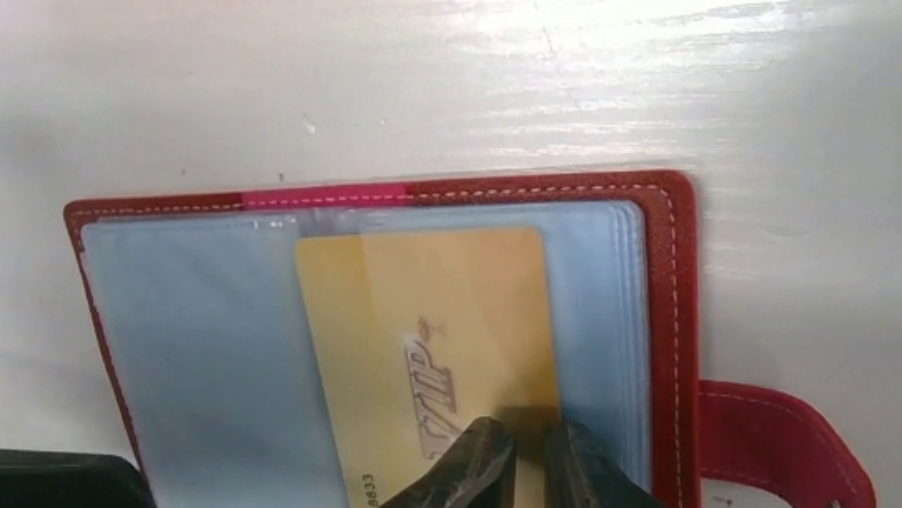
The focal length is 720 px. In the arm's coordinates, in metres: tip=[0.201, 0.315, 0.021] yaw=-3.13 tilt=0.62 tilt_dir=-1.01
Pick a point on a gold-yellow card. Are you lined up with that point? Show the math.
Gold-yellow card: at (425, 298)
Spot straight below the gripper: (532, 433)
Error right in the picture ≈ -0.025 m
Error up in the picture ≈ 0.026 m
Picture right, in the arm's axes = (cos(yaw), sin(yaw)) = (cos(-3.13), sin(-3.13)) = (-1.000, -0.012)
Picture up, in the arm's axes = (-sin(yaw), cos(yaw)) = (0.012, -1.000)
Move = error right × picture right + error up × picture up = -0.025 × (-1.000, -0.012) + 0.026 × (0.012, -1.000) = (0.025, -0.026) m
Goal = tip + move = (0.201, 0.315) + (0.025, -0.026) = (0.226, 0.289) m
Length of the move = √(0.025² + (-0.026)²) = 0.036 m
Lined up (within 0.02 m)? 0.036 ≥ 0.02, so no
